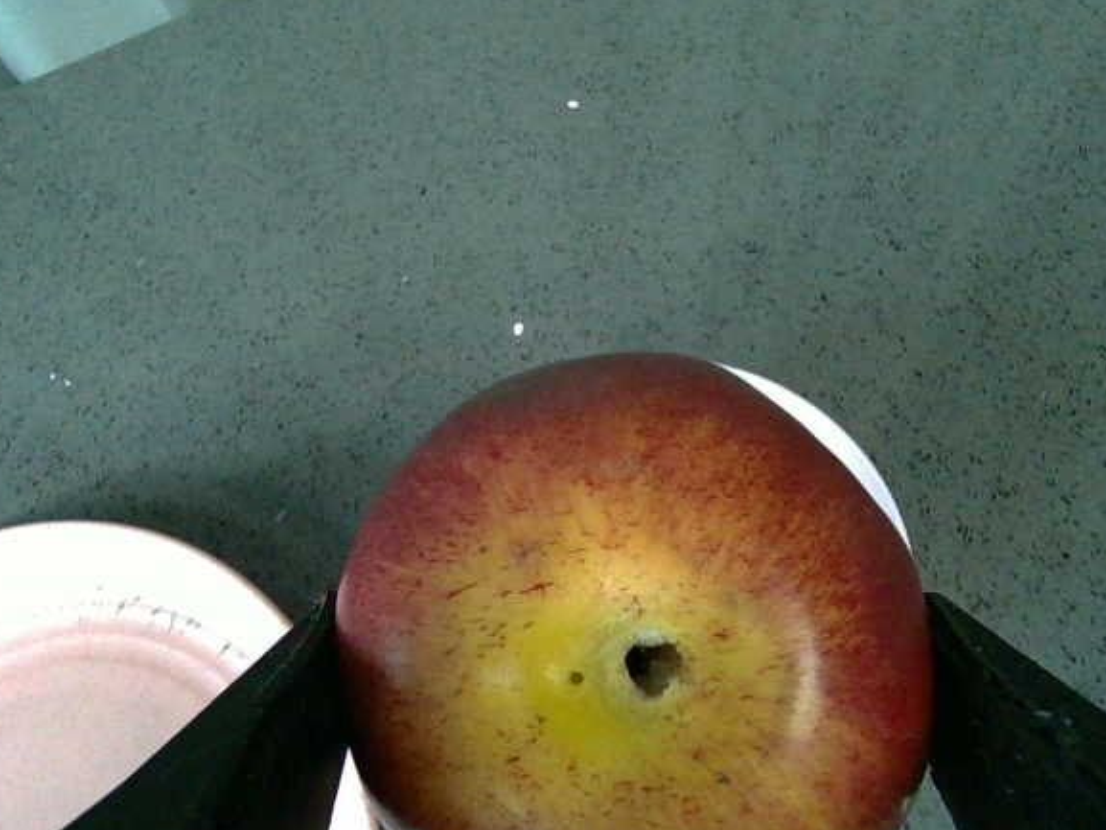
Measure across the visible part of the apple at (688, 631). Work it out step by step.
Actual size: about 6.5 cm
Edges: (338, 629), (926, 634)
Apparent size = sqrt((926 - 338)^2 + (634 - 629)^2) = 588 px
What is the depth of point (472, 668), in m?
0.077
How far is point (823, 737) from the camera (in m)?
0.073
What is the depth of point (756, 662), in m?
0.074
